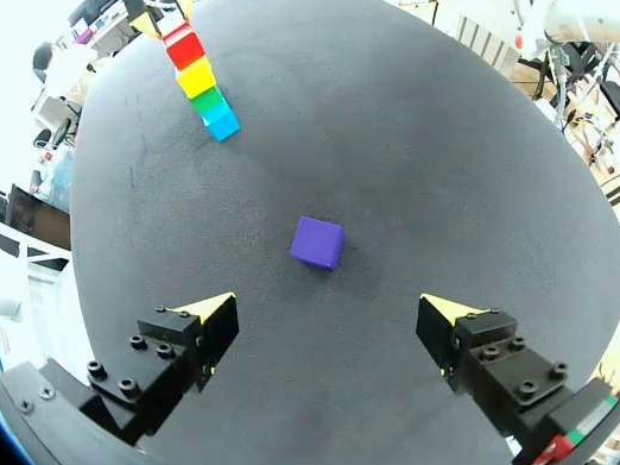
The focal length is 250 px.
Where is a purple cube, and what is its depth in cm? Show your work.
Pixel: (318, 239)
Edges: (295, 236), (340, 248)
Size in pixels = √((340 − 295)² + (248 − 236)²) = 47 px
Actual size ≈ 3.3 cm
Depth = focal length × actual size / size in pixels = 250 × 3.3 / 47 = 17.6 cm
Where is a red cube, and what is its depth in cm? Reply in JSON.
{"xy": [184, 46], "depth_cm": 16.0}
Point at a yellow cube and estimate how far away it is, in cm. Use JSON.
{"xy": [194, 79], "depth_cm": 18.5}
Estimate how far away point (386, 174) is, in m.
0.217
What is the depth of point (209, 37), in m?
0.357
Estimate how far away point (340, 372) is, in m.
0.164
